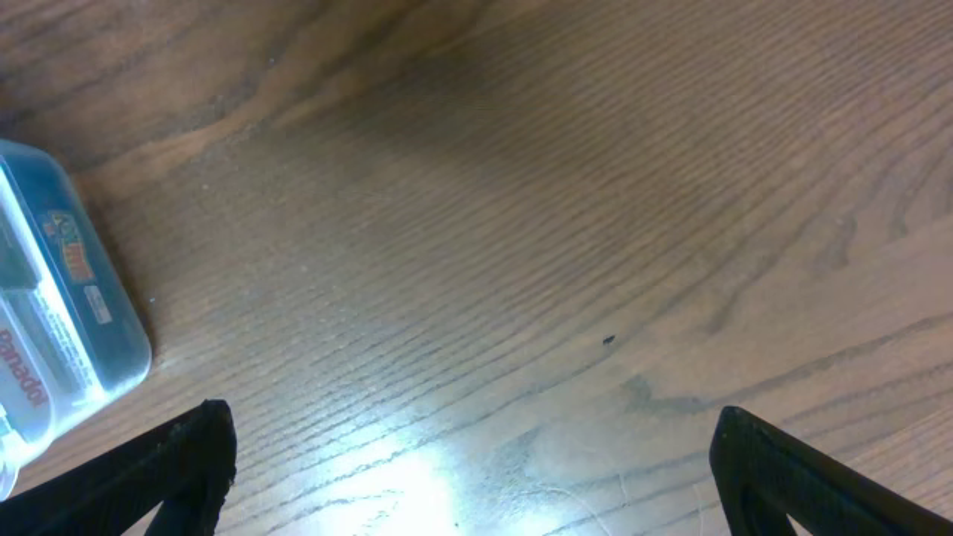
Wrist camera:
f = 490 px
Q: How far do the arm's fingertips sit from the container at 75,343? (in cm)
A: 17.6 centimetres
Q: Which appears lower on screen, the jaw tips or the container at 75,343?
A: the jaw tips
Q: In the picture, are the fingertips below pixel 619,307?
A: yes
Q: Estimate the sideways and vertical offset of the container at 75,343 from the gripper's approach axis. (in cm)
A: 15.3 centimetres to the left, then 3.2 centimetres down
